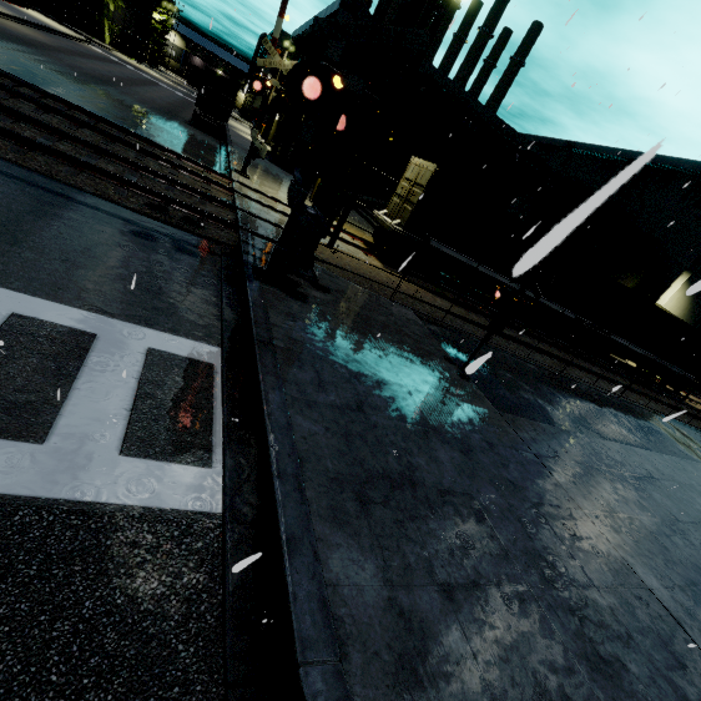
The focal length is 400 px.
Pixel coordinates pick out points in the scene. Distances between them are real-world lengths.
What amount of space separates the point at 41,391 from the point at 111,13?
77.9 m

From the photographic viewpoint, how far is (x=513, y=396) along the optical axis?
36.1ft

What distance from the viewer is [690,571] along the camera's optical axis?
250 inches

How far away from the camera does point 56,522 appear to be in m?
2.83

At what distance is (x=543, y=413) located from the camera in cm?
1110

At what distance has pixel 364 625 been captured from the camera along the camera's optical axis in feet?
9.80

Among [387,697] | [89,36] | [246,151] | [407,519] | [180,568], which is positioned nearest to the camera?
[387,697]

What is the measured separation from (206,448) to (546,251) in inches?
161

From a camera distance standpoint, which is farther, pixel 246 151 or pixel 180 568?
pixel 246 151

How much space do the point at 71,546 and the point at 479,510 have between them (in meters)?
4.31

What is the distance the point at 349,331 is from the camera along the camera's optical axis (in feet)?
26.9

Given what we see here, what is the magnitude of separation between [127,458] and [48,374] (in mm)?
1288

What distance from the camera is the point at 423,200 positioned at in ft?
53.0

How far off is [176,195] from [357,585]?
11106 millimetres

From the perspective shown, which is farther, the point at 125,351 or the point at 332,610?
the point at 125,351

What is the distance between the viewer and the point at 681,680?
13.6 feet

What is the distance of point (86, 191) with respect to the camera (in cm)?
849

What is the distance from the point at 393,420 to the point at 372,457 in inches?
44.1

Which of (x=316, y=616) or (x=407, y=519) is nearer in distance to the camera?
(x=316, y=616)

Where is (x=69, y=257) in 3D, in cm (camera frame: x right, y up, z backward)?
(-419, 137, -597)

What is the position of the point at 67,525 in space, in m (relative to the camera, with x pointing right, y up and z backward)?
(-2.06, -1.28, -2.85)

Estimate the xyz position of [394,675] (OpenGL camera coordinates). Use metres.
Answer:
(0.32, -2.33, -2.78)

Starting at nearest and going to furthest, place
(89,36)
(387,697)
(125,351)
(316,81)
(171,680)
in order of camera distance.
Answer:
(171,680) < (387,697) < (125,351) < (316,81) < (89,36)
